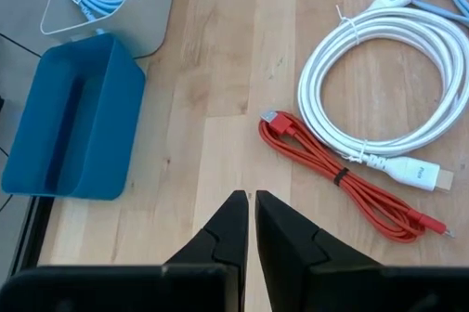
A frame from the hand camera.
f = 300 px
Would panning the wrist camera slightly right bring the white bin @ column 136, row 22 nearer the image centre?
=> no
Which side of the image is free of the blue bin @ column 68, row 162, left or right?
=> right
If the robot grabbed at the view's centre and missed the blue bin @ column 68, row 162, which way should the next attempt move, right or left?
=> left
